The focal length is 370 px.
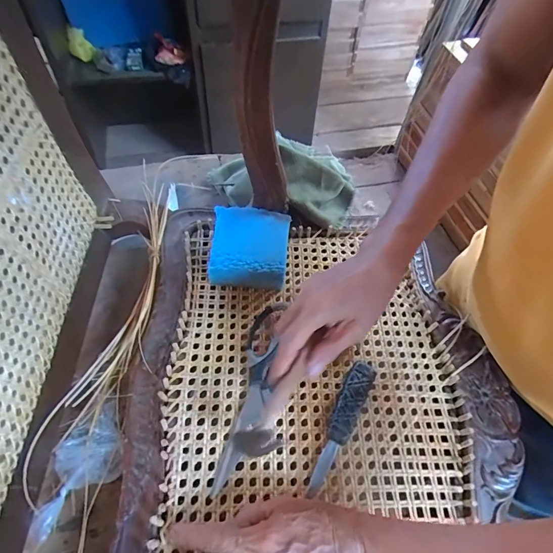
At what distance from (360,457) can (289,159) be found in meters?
0.375

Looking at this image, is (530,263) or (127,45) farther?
(127,45)

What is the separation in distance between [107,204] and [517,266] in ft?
1.522

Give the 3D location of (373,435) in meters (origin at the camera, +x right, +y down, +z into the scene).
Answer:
(0.104, 0.169, 0.390)

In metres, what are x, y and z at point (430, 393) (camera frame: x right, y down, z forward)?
(0.178, 0.135, 0.423)

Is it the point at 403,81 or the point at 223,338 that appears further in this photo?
the point at 403,81

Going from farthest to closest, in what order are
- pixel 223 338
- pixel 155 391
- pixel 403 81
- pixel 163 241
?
1. pixel 403 81
2. pixel 163 241
3. pixel 223 338
4. pixel 155 391

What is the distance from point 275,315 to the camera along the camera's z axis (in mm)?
445

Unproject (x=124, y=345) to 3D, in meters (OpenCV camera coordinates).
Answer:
(-0.171, 0.077, 0.410)

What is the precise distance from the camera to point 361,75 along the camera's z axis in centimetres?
210.2

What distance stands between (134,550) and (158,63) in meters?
1.205

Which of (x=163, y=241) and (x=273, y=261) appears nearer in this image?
(x=273, y=261)

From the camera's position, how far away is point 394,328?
1.513 feet

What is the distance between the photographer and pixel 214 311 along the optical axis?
1.441 ft

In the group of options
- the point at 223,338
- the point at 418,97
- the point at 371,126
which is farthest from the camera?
the point at 371,126

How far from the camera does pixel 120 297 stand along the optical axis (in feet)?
1.626

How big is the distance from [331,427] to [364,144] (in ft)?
5.688

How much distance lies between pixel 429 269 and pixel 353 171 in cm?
131.3

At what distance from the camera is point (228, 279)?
0.440m

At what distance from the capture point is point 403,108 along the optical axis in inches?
78.30

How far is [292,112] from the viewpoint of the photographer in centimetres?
156.6

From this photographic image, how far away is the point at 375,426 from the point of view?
395 millimetres

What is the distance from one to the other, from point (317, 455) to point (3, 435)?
28.3 cm
